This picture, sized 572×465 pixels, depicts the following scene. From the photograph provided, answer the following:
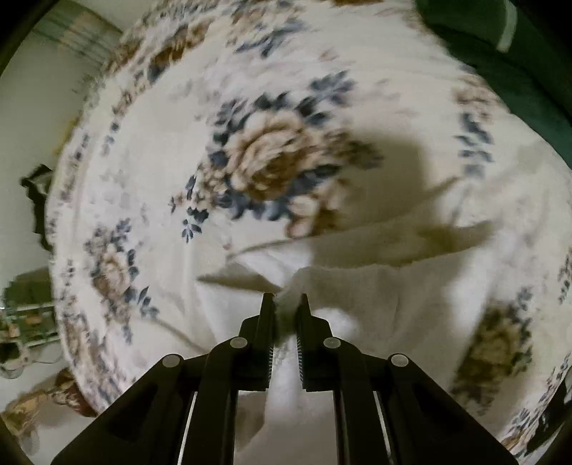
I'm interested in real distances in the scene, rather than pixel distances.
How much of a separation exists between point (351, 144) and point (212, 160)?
15.9 cm

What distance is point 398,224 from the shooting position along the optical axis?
18.7 cm

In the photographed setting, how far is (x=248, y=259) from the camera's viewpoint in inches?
8.22

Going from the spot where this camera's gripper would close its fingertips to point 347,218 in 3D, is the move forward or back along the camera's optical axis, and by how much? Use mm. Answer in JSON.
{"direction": "forward", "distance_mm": 74}

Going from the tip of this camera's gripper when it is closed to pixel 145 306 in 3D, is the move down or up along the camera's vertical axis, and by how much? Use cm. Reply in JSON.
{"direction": "down", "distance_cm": 5.4}

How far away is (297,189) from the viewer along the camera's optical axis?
0.721 feet

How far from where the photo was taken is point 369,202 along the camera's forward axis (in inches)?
7.82

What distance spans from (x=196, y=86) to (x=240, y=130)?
138 millimetres

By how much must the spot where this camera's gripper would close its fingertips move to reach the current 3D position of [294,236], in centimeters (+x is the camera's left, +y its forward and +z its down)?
(-0.9, 8.8, -4.2)

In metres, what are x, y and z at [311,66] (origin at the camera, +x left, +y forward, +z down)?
(-0.035, 0.218, -0.229)

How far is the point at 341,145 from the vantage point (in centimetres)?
21.0

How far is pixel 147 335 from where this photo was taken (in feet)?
0.836

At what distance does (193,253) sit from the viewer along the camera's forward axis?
243 mm

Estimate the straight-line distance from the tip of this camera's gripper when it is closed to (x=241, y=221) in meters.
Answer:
0.128

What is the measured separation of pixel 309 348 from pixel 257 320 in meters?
0.032

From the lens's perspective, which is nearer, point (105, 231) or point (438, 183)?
point (438, 183)

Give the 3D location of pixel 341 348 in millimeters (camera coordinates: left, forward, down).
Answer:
(-22, 76, 41)

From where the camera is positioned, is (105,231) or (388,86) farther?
(105,231)

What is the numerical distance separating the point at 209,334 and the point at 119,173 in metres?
0.298

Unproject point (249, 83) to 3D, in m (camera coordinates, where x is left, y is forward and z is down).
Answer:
(0.047, 0.234, -0.210)

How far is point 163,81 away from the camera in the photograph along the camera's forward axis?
0.275m

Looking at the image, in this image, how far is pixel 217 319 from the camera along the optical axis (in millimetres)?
214

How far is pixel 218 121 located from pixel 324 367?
281 millimetres

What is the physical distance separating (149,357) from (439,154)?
47.1 centimetres

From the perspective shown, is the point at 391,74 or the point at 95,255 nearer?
the point at 391,74
